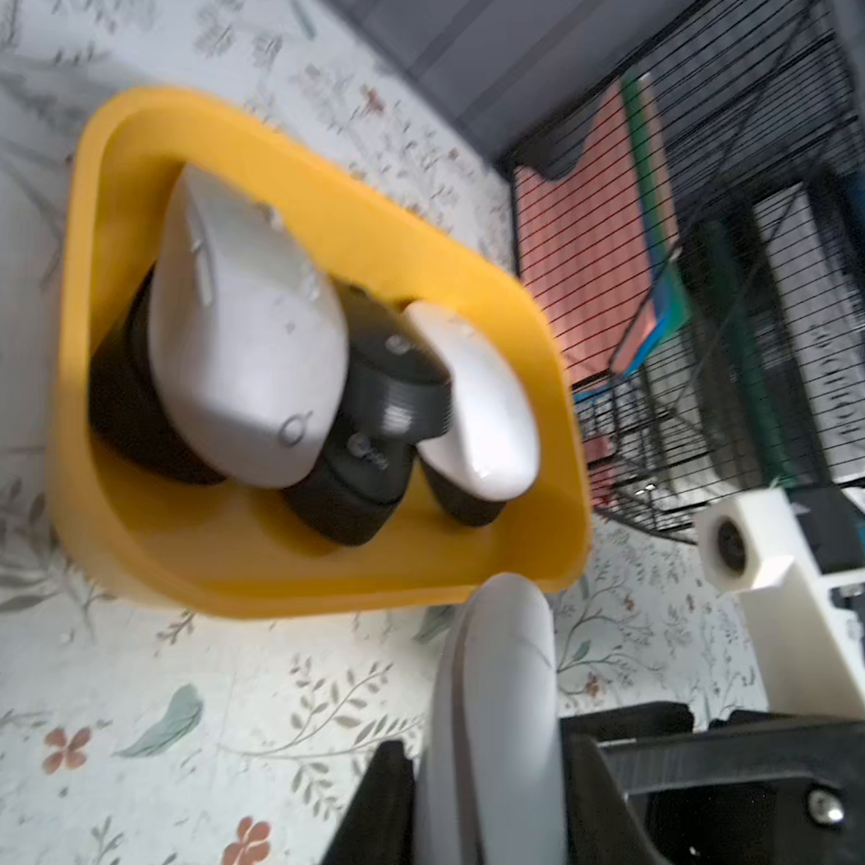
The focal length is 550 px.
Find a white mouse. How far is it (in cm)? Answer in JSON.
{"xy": [247, 337], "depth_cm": 16.7}
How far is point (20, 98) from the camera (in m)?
0.202
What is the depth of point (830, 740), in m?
0.138
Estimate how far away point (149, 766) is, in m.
0.175
